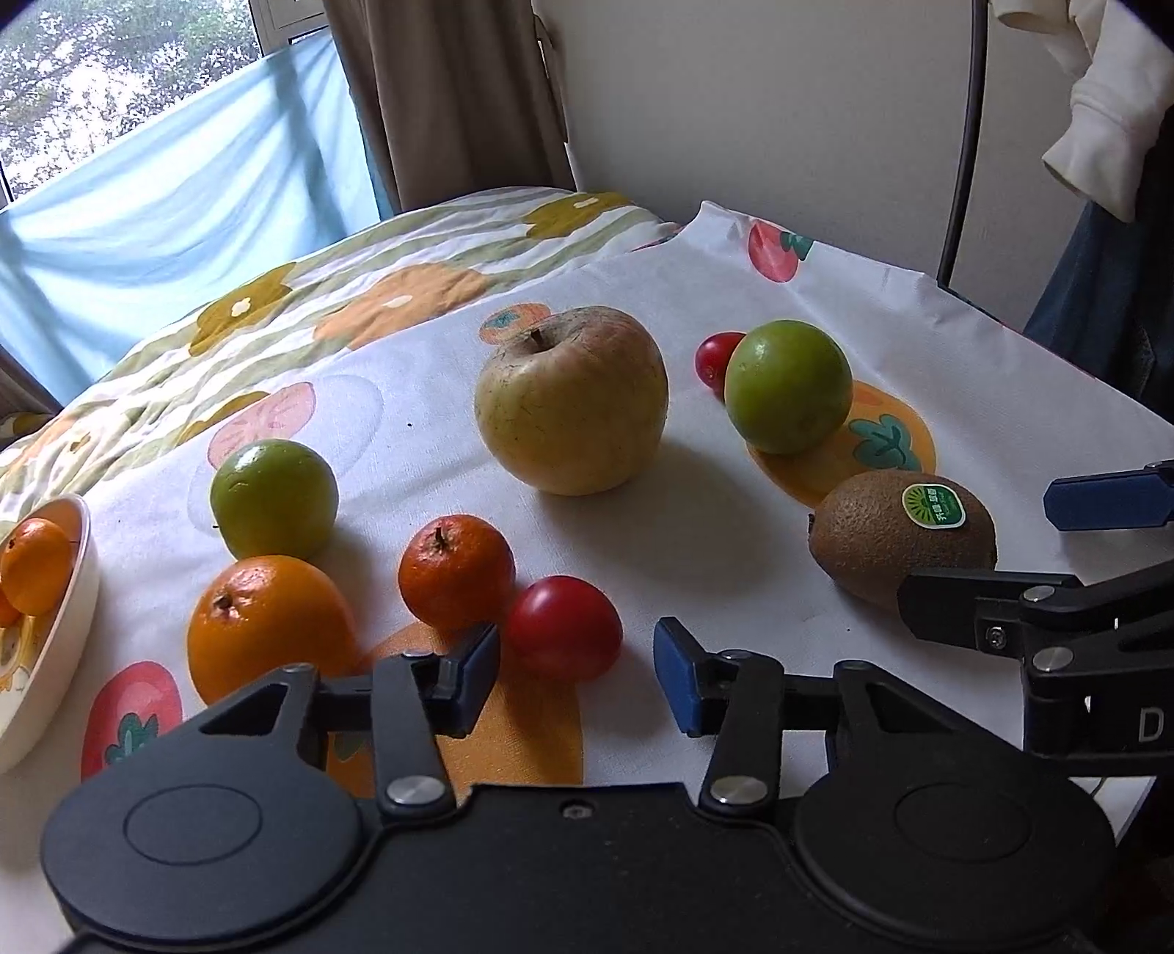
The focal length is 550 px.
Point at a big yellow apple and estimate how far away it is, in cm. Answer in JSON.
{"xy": [573, 395], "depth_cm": 17.4}
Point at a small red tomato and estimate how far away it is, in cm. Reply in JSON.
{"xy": [563, 625], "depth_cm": 14.8}
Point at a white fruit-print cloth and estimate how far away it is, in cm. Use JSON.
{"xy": [734, 557], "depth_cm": 18.3}
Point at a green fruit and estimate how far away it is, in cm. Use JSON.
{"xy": [273, 497], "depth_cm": 18.5}
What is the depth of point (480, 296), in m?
0.77
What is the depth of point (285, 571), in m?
0.15
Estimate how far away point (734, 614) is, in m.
0.17
